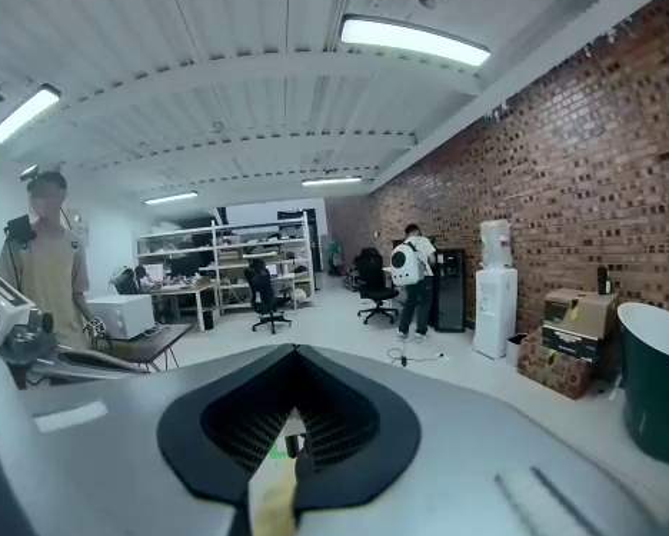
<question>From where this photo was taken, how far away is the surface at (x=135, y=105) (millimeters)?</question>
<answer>1290 millimeters</answer>
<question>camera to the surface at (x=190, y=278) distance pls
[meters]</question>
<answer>3.532 meters</answer>
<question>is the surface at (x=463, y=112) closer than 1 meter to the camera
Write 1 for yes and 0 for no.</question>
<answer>0</answer>
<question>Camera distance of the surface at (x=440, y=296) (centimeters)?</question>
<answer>269.2 centimeters</answer>
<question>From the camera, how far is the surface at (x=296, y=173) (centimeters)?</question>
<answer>440.7 centimeters</answer>
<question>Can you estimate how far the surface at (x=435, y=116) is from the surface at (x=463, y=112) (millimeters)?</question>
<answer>623 millimeters</answer>
